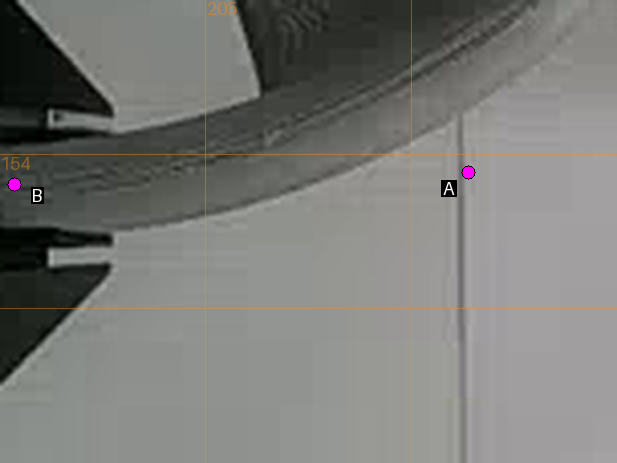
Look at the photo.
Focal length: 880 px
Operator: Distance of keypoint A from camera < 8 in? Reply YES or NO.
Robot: NO
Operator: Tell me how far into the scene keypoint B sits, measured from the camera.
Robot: about 4.8 in
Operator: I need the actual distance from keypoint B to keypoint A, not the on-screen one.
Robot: about 11.0 in
